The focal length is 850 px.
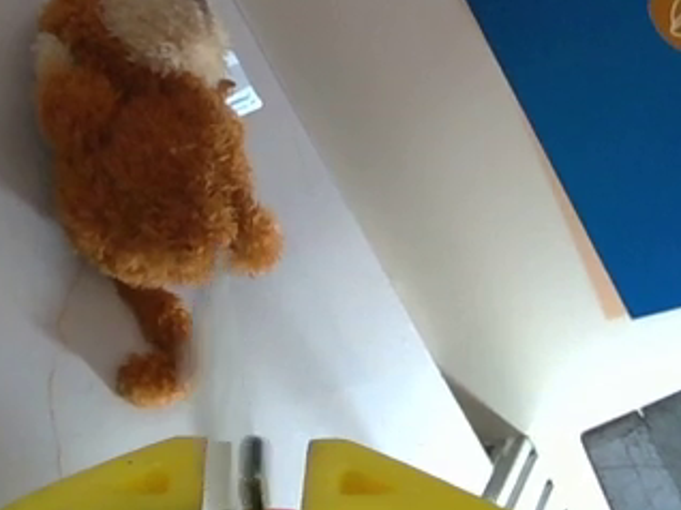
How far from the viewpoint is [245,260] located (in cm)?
41.4

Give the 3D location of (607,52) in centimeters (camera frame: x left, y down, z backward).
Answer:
(-17.8, -13.7, -57.6)

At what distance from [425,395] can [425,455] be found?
0.145ft

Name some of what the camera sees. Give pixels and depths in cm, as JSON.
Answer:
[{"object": "brown plush bear", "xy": [148, 159], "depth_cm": 38.6}]

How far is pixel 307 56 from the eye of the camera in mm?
676

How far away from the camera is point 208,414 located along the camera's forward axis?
0.473m

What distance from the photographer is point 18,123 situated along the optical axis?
0.424 m

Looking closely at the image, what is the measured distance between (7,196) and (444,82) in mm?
348

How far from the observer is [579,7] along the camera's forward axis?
22.43 inches

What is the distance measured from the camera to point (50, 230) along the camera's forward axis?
42.1 centimetres

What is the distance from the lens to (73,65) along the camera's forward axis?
1.310 feet

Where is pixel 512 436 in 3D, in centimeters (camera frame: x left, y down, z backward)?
(-14.1, 14.8, -73.9)

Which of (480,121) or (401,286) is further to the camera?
(401,286)

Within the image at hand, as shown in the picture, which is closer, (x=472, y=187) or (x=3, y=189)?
(x=3, y=189)

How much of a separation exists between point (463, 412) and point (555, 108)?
272 millimetres

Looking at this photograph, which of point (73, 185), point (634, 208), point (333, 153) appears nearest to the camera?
point (73, 185)

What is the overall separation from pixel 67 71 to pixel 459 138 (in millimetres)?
337

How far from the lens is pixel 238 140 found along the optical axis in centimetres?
42.4
